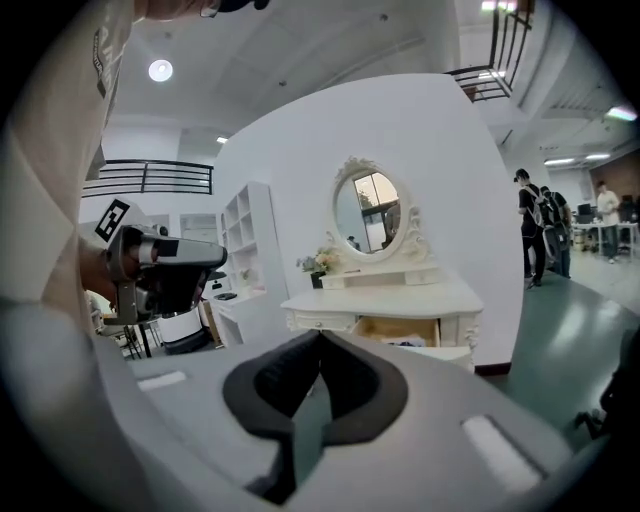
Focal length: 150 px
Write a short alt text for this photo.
A wide-angle gripper view of a white piece of furniture against a curved white wall, with people standing off to the right.
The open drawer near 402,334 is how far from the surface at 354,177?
1.02 meters
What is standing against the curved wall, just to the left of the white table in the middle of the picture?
A white shelving unit
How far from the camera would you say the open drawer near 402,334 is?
0.57 meters
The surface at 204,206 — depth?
2.89 meters
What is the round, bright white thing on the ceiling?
A ceiling light
